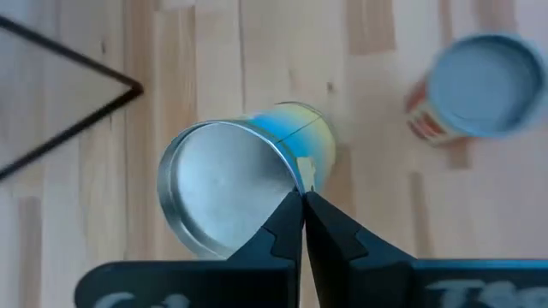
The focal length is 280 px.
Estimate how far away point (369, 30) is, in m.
0.228
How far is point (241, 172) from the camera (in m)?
0.125
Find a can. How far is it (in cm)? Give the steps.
Position in the image: (478, 97)
Edge pixels: (468, 37), (482, 136)
Size in the image = sqrt((482 - 468)**2 + (136 - 37)**2) = 100 px
Physical size ~ 5.9 cm
Depth = focal length * physical size / size in the image = 280 * 5.9 / 100 = 16.5 cm
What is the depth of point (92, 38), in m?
0.285
